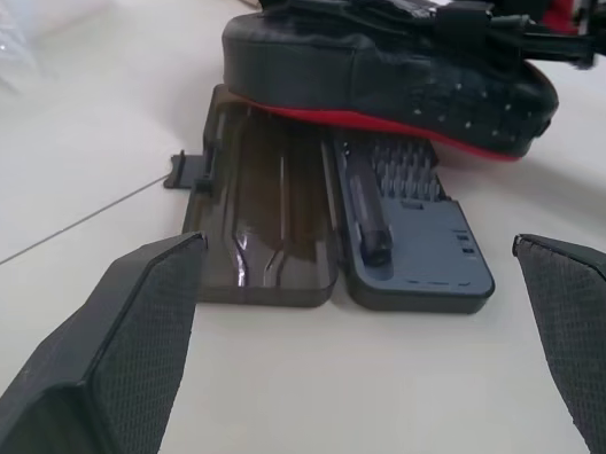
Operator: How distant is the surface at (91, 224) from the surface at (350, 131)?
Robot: 6.8 inches
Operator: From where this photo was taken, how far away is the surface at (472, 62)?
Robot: 10.7 inches
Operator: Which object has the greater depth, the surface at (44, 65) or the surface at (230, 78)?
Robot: the surface at (44, 65)
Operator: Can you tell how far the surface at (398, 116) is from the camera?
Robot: 11.0 inches
